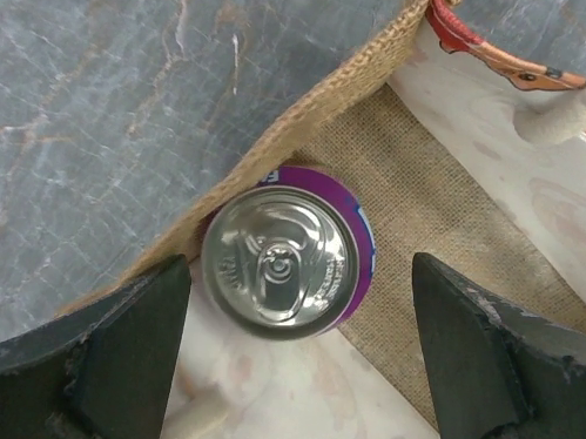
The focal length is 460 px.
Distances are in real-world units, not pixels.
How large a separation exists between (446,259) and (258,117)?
13.4cm

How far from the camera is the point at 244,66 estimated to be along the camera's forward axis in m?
0.259

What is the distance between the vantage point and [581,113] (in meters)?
0.104

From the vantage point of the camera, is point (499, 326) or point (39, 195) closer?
point (499, 326)

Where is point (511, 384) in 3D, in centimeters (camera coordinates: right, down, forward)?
(3.6, 2.8, 7.6)

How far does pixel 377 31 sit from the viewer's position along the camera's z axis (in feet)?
0.813

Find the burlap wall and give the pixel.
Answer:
[329, 96]

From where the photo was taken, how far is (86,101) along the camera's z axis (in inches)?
10.75

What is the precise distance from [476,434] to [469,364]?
14 millimetres

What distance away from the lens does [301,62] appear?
255mm

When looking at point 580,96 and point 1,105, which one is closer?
point 580,96

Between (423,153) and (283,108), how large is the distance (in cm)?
8.2

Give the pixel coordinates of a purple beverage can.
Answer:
(280, 259)

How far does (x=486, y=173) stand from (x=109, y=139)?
0.214 m

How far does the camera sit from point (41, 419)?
0.067m

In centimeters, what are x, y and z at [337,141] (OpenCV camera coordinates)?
(2.5, -4.4, 25.4)

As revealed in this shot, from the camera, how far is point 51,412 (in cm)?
7.0

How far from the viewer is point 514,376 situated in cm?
7.5
